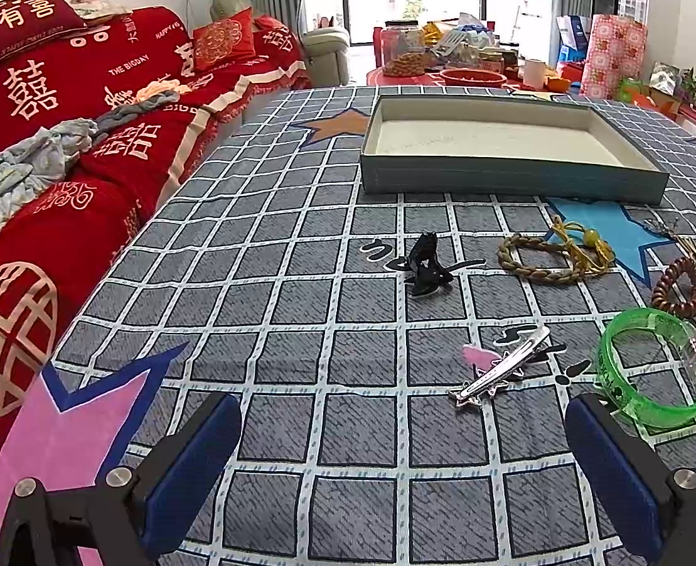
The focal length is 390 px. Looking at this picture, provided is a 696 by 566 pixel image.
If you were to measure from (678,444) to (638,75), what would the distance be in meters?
2.967

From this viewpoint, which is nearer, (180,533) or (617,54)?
(180,533)

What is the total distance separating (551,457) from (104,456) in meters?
0.221

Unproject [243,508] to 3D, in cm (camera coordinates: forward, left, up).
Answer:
(14.0, 4.7, -9.4)

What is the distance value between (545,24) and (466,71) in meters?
3.019

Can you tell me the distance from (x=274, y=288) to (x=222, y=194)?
16.9 centimetres

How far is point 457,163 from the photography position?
0.962ft

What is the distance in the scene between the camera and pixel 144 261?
291mm

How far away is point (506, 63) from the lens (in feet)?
3.885

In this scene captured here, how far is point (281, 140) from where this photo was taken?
0.462 meters

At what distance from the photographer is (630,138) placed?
0.323m

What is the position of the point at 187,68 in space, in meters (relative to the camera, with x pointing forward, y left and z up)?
(1.861, 0.966, 1.216)

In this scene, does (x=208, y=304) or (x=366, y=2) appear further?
(x=366, y=2)

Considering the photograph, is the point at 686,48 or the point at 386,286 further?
the point at 686,48

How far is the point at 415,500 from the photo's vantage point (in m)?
0.136

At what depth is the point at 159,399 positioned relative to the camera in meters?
0.190

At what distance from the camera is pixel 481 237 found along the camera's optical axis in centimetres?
26.2

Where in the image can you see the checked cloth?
(297, 294)

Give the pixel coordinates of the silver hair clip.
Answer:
(501, 367)
